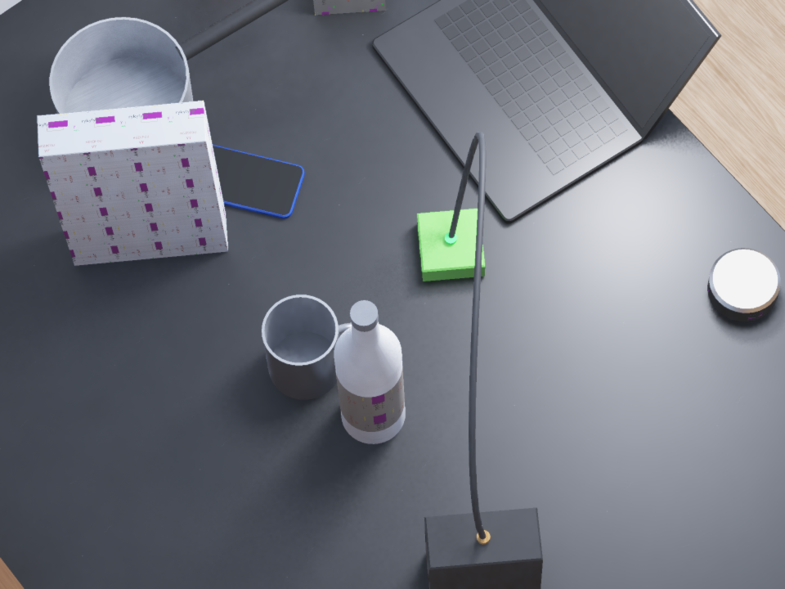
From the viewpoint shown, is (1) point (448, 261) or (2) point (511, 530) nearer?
(2) point (511, 530)

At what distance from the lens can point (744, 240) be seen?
126.93 inches

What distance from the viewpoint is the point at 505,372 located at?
3162mm

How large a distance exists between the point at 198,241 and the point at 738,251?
0.649 metres

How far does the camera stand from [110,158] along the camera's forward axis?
9.788 ft

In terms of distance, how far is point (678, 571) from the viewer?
10.030 ft

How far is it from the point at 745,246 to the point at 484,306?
326mm

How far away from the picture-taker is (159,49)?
330.5 centimetres

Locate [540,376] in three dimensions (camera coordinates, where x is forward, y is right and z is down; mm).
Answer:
(3159, 177, 98)

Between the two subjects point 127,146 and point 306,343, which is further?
point 306,343

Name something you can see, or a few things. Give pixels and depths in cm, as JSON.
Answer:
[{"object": "laptop", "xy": [545, 83], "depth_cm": 330.3}, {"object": "phone", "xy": [257, 182], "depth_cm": 326.4}]

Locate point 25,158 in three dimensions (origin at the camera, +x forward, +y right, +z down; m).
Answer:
(3.295, -0.455, -0.169)

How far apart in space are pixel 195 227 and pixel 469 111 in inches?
15.06

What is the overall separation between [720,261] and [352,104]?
1.652 ft

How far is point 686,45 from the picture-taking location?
10.438ft

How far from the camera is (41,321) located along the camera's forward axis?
320.5 cm

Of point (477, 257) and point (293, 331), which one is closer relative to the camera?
point (477, 257)

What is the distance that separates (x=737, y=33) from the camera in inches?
173.40
